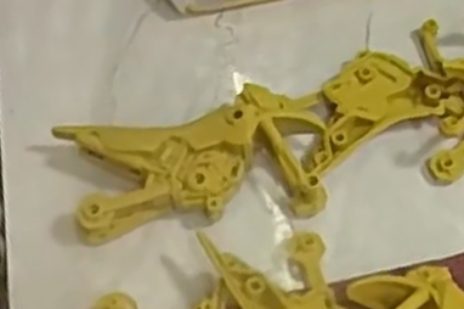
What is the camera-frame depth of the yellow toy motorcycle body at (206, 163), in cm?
36.7
